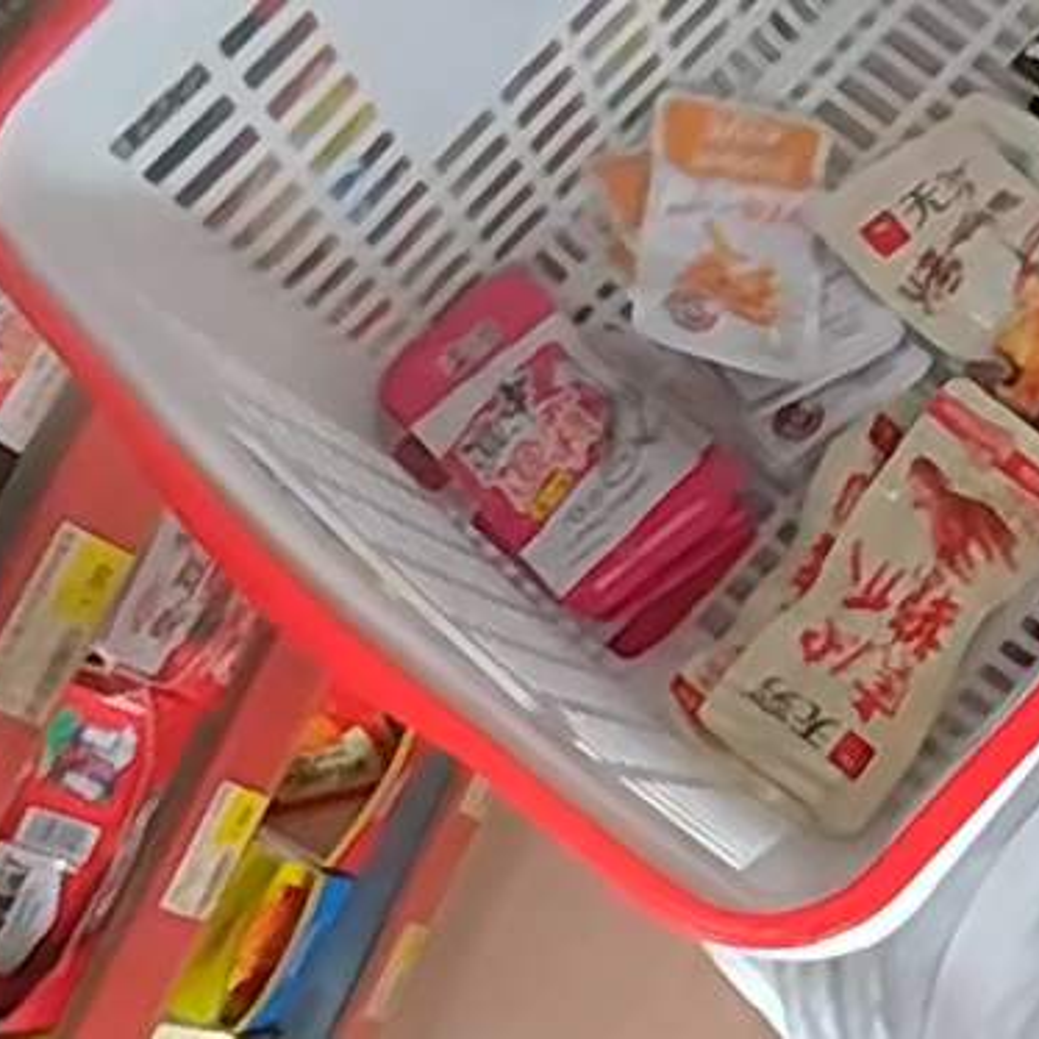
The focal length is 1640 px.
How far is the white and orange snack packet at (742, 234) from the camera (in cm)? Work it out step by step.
Endpoints: (729, 101), (731, 368)
True size ≈ 9.5 cm
Size in pixels = sqrt((731 - 729)^2 + (368 - 101)^2) = 267 px
Distance = focal length * true size / size in pixels = 1640 * 9.5 / 267 = 58.4 cm
